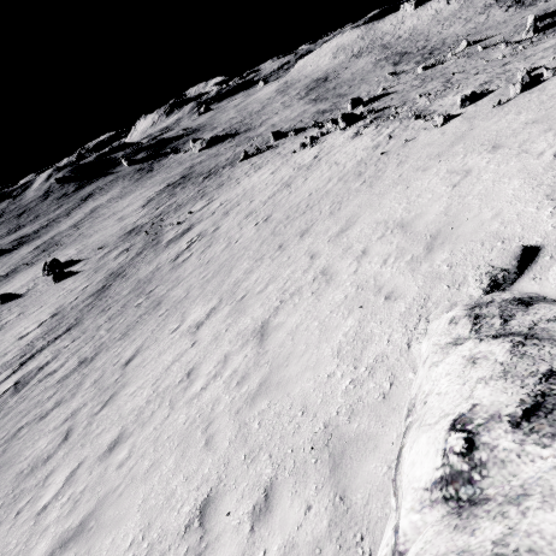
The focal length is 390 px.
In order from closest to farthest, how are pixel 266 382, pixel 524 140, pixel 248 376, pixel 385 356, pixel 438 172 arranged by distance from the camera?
pixel 385 356
pixel 266 382
pixel 248 376
pixel 524 140
pixel 438 172

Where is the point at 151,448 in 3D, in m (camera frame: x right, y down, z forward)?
(-2.58, 3.43, 7.96)

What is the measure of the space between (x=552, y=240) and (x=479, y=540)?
4831 millimetres

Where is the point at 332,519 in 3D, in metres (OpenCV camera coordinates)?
(0.61, 2.68, 4.46)

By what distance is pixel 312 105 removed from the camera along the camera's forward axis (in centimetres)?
6326

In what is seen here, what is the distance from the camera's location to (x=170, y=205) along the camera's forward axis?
131 feet

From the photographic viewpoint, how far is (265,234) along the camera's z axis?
15.9 m

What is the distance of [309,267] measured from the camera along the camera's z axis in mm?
10544

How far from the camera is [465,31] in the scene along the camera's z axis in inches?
2324

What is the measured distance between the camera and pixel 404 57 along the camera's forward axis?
63.5 metres

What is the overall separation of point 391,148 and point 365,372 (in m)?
12.6

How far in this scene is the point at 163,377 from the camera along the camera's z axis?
10.3m

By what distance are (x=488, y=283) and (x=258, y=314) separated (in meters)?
5.80

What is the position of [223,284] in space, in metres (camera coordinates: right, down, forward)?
(-1.94, 0.20, 13.64)

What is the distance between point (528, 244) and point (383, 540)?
4.53m

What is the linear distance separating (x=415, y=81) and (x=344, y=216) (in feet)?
124

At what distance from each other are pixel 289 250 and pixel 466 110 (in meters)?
8.86

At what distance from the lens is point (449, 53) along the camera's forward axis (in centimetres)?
4619

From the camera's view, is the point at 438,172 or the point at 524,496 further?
the point at 438,172

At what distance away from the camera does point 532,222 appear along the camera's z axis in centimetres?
619

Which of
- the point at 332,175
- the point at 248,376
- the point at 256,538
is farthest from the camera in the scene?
the point at 332,175

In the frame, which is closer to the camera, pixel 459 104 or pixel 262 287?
pixel 262 287

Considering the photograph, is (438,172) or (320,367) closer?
(320,367)
